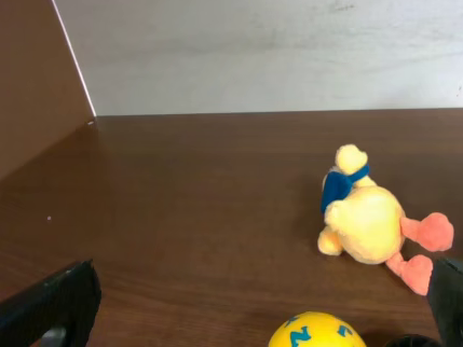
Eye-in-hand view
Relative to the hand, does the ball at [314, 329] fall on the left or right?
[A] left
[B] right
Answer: [B] right
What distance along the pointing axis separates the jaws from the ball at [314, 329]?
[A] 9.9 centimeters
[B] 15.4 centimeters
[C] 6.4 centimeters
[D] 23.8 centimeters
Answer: [C] 6.4 centimeters
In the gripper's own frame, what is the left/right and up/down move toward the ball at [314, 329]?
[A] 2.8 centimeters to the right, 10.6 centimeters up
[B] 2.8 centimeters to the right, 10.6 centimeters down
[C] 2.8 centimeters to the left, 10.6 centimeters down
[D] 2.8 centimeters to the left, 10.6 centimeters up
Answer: [B] 2.8 centimeters to the right, 10.6 centimeters down
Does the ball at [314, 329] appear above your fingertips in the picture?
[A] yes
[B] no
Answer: [B] no
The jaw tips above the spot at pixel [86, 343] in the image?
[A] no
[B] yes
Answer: [B] yes
